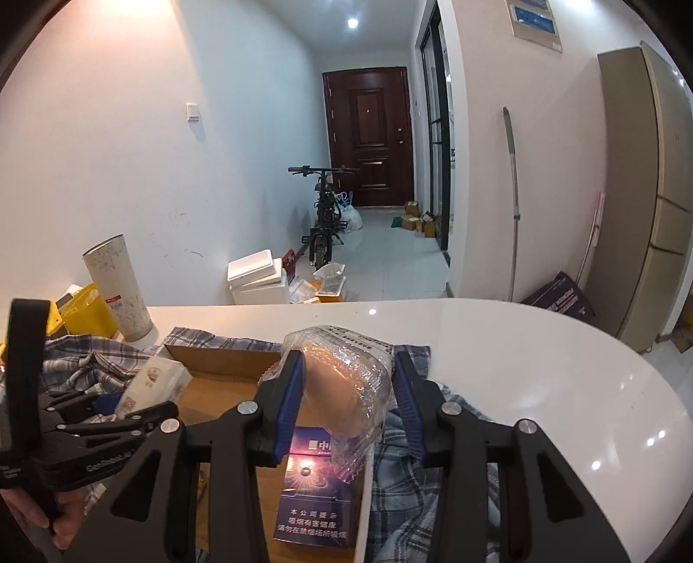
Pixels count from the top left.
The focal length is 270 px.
Q1. Which of these is closer to the viewer: pixel (527, 194) or pixel (276, 141)?
A1. pixel (527, 194)

Q2. Out of pixel (444, 337) and pixel (260, 437), which one is the farther away?
A2. pixel (444, 337)

Q3. dist pixel (534, 305) to pixel (445, 116) in meters? Roughly is fine.
A3. 1.6

